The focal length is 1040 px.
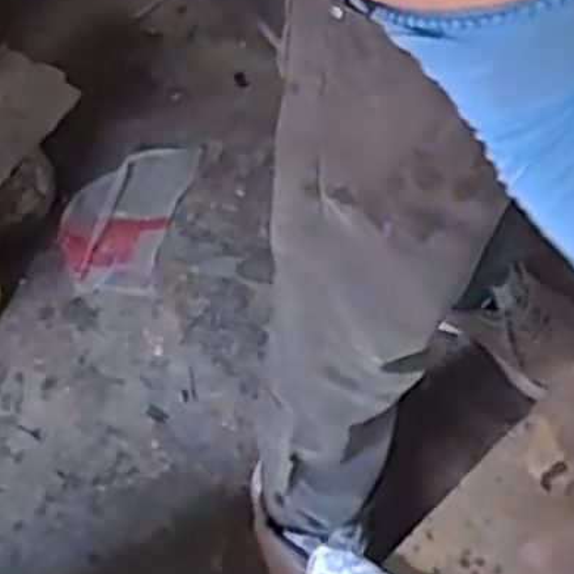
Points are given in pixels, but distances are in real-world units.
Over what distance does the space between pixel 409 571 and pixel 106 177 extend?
819 mm

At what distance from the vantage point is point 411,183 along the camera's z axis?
2.092 feet

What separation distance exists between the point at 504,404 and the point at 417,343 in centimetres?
50.9

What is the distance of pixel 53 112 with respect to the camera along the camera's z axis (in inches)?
48.71

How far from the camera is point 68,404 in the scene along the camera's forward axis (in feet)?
4.158

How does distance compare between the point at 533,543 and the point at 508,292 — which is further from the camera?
the point at 508,292

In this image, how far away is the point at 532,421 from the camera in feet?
2.582

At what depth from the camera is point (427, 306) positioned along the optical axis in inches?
28.72

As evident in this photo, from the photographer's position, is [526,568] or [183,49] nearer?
[526,568]

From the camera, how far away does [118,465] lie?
1.227 metres

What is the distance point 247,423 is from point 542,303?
14.48 inches

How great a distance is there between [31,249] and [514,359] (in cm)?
62.6

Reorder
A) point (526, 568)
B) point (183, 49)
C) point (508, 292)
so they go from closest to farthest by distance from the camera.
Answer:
point (526, 568) < point (508, 292) < point (183, 49)

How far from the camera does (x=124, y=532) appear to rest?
1.187 m

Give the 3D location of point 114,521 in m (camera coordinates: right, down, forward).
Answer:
(-0.197, 0.265, 1.193)

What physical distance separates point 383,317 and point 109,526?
0.579 meters

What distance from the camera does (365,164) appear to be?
0.622m

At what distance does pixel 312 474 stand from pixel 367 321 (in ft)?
0.891

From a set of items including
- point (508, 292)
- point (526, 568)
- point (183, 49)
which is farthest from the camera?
point (183, 49)

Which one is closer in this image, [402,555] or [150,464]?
[402,555]

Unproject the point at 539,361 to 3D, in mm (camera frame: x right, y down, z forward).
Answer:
(288, 84, 1213)

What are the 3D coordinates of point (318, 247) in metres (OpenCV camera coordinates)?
(0.022, -0.027, 0.721)

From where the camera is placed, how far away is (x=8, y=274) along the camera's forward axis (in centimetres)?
132.9
